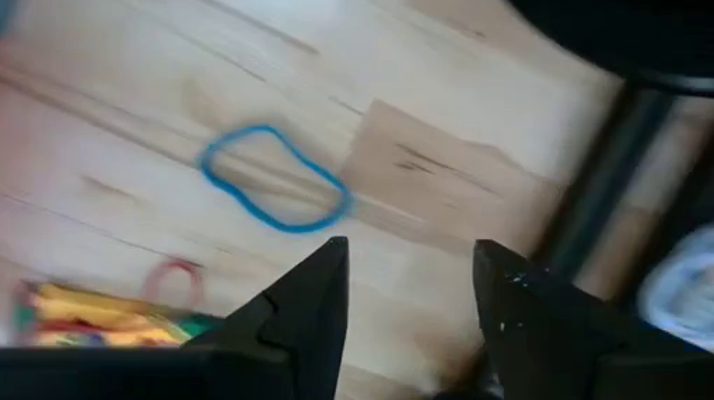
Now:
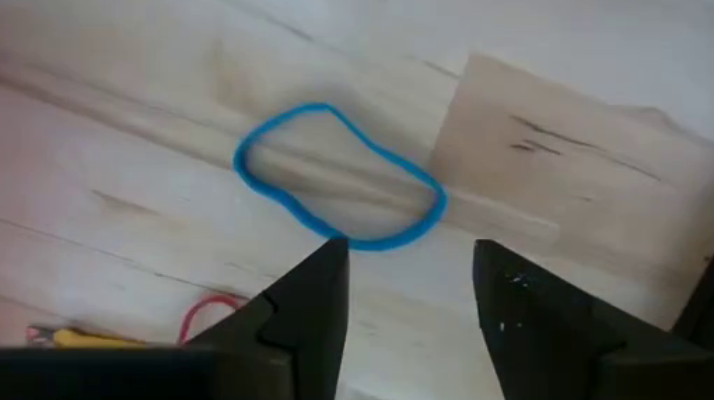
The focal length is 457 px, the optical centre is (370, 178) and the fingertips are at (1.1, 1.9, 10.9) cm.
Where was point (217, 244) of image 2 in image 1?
[180, 222]
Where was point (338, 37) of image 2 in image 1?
[282, 80]
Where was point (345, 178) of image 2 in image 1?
[280, 180]
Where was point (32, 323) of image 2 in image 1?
[22, 279]
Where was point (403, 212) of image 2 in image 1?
[320, 207]
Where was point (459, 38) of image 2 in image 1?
[367, 88]
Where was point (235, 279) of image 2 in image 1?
[191, 249]
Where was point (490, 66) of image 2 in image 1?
[386, 109]
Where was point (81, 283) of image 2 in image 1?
[65, 248]
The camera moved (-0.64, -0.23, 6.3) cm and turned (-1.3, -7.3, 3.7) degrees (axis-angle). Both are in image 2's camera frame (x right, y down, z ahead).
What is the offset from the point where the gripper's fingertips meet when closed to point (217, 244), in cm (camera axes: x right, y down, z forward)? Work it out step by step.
Match in image 1: (180, 222)
Lens distortion: small
With the camera's turn undone = (180, 222) rotated by (1.3, 7.3, -3.7) degrees = (248, 220)
Shift in x = 248 − 217 = 31 px
Pixels from centre = 248 − 370 = -122 px
Depth = (focal length × move right − pixels from centre × move ahead) / shift = (457 × (-0.64) − (-122) × 6.3) / 31 = (-292.48 − (-768.6)) / 31 = 476.12 / 31 = 15.4 cm
Right of the camera = (x − centre x) × depth / focal length = (217 − 370) × 15.4 / 457 = -5.2 cm
Down from the camera = (y − centre y) × depth / focal length = (244 − 178) × 15.4 / 457 = 2.2 cm
Offset = (right, down, depth) − fingertips = (-5.2, 2.2, 15.4) − (1.1, 1.9, 10.9) = (-6.3, 0.3, 4.5) cm
If I closed now, would that point be between the fingertips? no
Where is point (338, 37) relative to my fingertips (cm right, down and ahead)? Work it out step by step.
Match in image 1: (282, 80)
Lens distortion: small
With the camera's turn undone = (282, 80) rotated by (1.3, 7.3, -3.7) degrees = (335, 75)
Shift in y = 75 − 37 = 38 px
Pixels from centre = 75 − 178 = -103 px
Depth = (focal length × move down − pixels from centre × move ahead) / shift = (457 × (-0.23) − (-103) × 6.3) / 38 = (-105.11 − (-648.9)) / 38 = 543.79 / 38 = 14.3 cm
Right of the camera = (x − centre x) × depth / focal length = (338 − 370) × 14.3 / 457 = -1.0 cm
Down from the camera = (y − centre y) × depth / focal length = (37 − 178) × 14.3 / 457 = -4.4 cm
Offset = (right, down, depth) − fingertips = (-1.0, -4.4, 14.3) − (1.1, 1.9, 10.9) = (-2.1, -6.3, 3.4) cm
If I closed now, would that point be between the fingertips? no
